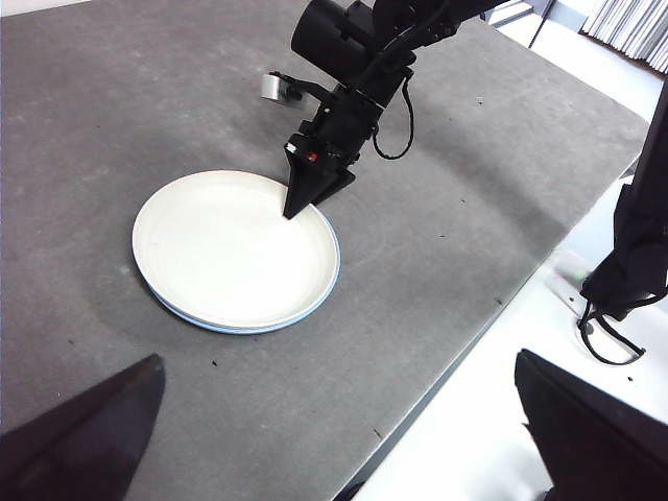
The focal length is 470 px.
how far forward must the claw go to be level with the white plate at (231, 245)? 14.6 inches from the fingertips.
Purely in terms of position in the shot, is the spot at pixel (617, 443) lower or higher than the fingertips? The spot at pixel (617, 443) is lower in the shot.
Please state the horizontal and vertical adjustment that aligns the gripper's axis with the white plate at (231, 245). It's 4.7 inches left and 4.0 inches down in the gripper's frame.
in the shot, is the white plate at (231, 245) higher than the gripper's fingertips Yes.
